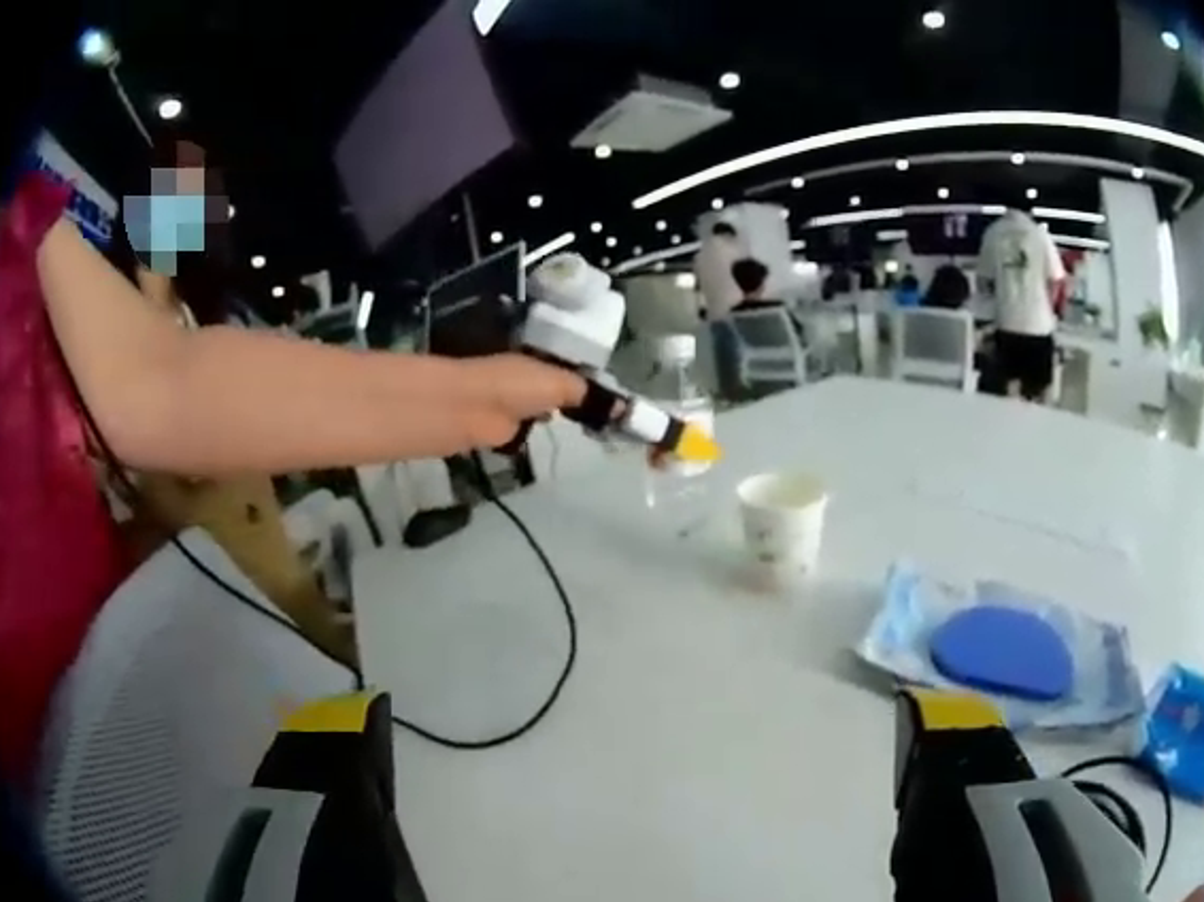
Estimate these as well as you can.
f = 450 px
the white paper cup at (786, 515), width I'd say 2.4 inches.
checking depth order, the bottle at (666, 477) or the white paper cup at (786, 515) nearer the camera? That would be the white paper cup.
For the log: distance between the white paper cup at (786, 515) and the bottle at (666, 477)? 4.3 inches or so.
